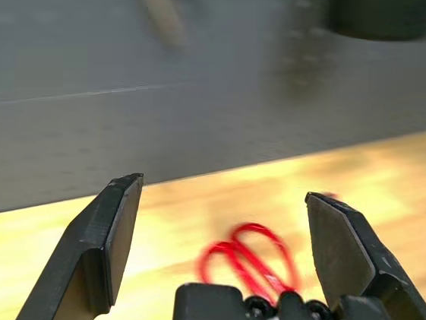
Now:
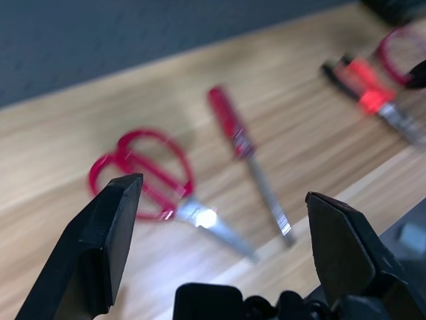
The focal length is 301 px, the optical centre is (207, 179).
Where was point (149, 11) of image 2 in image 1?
[275, 122]
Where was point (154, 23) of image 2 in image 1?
[276, 132]
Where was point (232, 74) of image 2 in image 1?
[344, 182]
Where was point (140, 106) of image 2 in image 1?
[253, 201]
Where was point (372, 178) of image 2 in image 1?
out of view
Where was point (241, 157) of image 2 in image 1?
hidden
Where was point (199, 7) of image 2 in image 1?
[318, 120]
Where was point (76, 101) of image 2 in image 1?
[198, 189]
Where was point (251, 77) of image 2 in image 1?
[363, 186]
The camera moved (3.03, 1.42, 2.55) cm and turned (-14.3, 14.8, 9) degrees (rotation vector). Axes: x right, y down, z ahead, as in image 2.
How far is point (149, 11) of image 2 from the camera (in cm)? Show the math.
Match in image 1: (275, 122)
Lens distortion: small
Corrected for the turn = (275, 122) rotated by (14.3, -14.8, -9) degrees = (182, 36)
Shift in x = 182 - 149 = 33 px
Pixels from centre = 182 - 207 = -25 px
Depth = (focal length · move right - pixels from centre · move ahead) / shift = (301 · 3.03 - (-25) · 2.55) / 33 = (912.03 - (-63.75)) / 33 = 975.78 / 33 = 29.6 cm
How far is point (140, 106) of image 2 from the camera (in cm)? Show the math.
Match in image 1: (253, 201)
Lens distortion: small
Corrected for the turn = (253, 201) rotated by (14.3, -14.8, -9) degrees = (172, 124)
Shift in x = 172 - 140 = 32 px
Pixels from centre = 172 - 207 = -35 px
Depth = (focal length · move right - pixels from centre · move ahead) / shift = (301 · 3.03 - (-35) · 2.55) / 32 = (912.03 - (-89.25)) / 32 = 1001.28 / 32 = 31.3 cm
